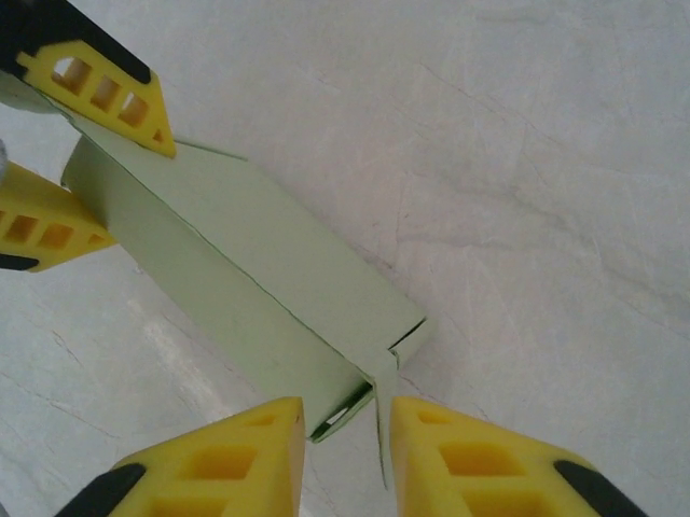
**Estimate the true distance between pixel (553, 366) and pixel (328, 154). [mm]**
178 mm

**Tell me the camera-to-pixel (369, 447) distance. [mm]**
237 mm

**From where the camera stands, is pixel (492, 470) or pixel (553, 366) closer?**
pixel (492, 470)

